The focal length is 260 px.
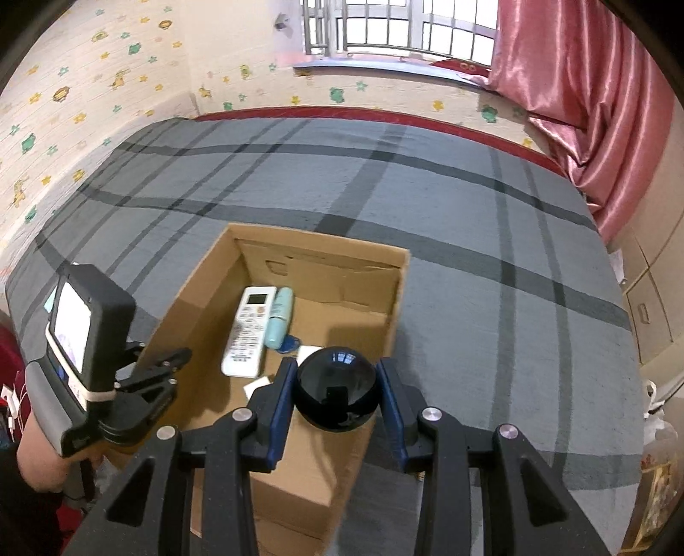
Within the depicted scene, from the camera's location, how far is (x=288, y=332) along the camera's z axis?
1.084 feet

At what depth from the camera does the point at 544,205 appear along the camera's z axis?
1.595 ft

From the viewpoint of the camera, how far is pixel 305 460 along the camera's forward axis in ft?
0.78

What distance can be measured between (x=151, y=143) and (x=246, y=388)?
120.6 cm

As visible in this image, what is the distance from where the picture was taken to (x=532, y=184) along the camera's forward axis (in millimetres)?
531

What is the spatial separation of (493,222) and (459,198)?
9.1cm

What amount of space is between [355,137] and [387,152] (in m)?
0.13

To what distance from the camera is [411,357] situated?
0.30 meters

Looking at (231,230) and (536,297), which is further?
(536,297)

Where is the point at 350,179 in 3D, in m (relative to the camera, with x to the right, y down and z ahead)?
(0.029, -0.255, 0.533)

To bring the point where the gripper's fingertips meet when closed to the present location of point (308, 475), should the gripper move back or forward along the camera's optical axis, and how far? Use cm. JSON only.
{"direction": "forward", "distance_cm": 9.9}

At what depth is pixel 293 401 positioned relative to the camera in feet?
0.34

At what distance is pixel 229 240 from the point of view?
0.973 feet

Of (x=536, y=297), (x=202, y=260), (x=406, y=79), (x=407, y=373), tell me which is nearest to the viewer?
(x=202, y=260)

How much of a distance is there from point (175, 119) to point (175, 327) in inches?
50.86

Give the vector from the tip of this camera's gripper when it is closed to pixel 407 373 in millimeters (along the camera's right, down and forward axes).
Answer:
(80, 53, 161)

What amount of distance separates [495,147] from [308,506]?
1.21 meters

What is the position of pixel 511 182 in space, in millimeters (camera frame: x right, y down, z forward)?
(454, -298, 529)

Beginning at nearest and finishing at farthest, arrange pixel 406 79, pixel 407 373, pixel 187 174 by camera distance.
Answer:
pixel 407 373 < pixel 187 174 < pixel 406 79

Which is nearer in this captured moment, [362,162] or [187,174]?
[362,162]

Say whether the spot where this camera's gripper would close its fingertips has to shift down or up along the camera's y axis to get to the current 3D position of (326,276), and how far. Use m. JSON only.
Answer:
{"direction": "up", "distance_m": 0.060}

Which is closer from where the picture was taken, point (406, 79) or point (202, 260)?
point (202, 260)

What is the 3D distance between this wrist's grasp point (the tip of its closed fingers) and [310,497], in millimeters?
192

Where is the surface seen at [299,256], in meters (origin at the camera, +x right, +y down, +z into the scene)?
(-0.043, -0.046, 0.299)

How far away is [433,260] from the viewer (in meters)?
0.39

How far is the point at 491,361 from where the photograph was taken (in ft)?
0.95

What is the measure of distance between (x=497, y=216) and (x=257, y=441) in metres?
0.57
